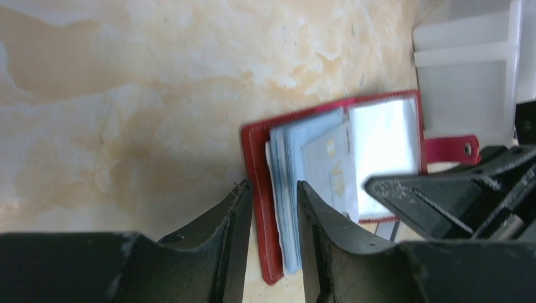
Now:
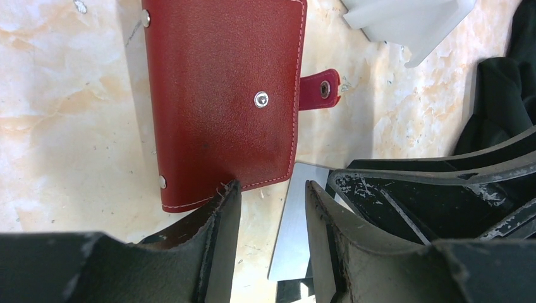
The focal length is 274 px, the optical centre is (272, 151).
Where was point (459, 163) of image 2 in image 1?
moved
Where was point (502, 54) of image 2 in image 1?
hidden
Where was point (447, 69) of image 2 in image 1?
hidden
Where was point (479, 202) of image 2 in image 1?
moved
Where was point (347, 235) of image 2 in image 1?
on the gripper
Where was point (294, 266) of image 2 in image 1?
hidden
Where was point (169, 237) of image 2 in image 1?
on the gripper
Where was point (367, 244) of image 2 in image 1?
on the gripper
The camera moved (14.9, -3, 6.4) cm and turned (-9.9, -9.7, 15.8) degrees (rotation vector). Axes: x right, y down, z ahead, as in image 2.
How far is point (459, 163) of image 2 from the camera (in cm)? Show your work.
Same point in image 1: it moved, so can't triangulate
Depth by eye ≈ 17.4 cm
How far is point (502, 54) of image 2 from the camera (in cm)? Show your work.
Same point in image 1: hidden, so can't triangulate
Depth by eye ≈ 37.7 cm
